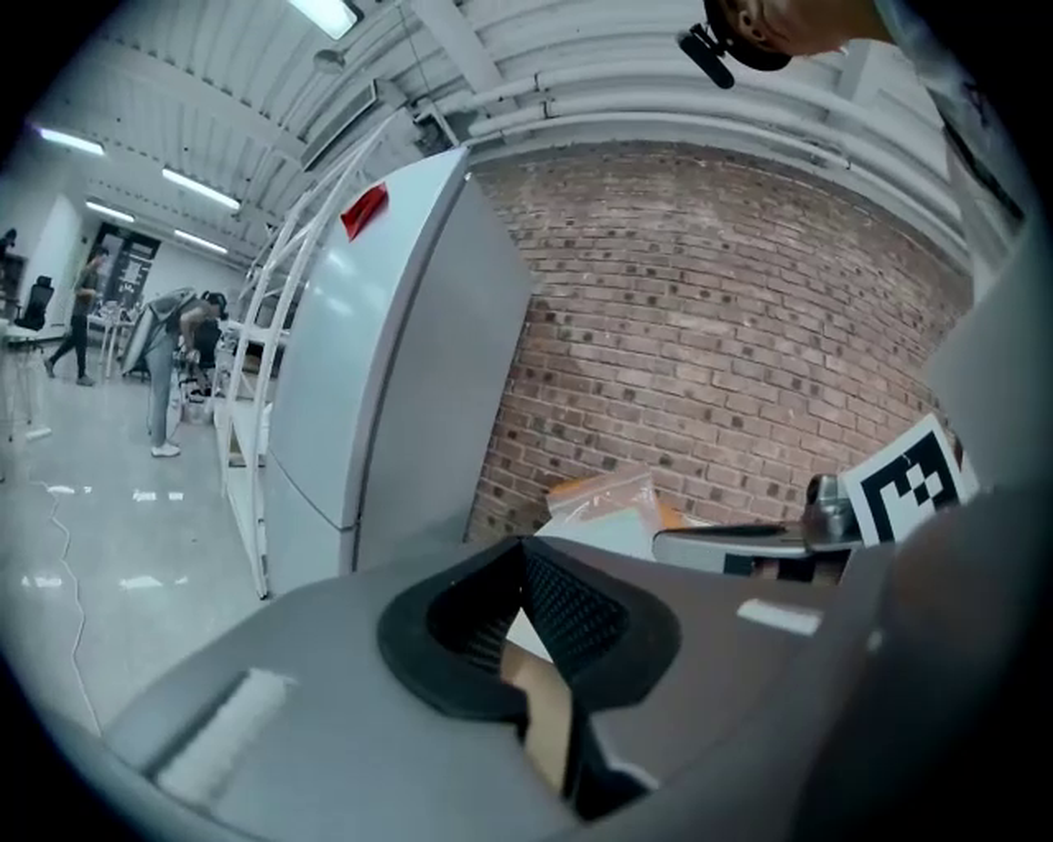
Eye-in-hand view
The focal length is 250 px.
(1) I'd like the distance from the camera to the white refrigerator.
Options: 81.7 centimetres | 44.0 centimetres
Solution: 44.0 centimetres
